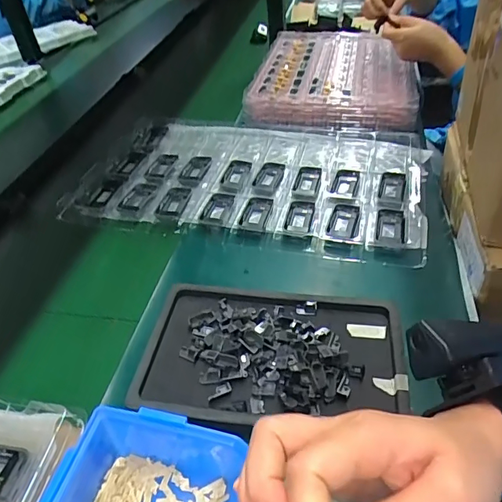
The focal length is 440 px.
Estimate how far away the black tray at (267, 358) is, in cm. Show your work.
Opposite edges: (133, 378), (409, 402)
Physical size ≈ 26.9 cm
Size in the image = √((409 − 133)² + (402 − 378)²) = 277 px
Depth = focal length × physical size ÷ size in the image = 440 × 26.9 ÷ 277 = 42.7 cm
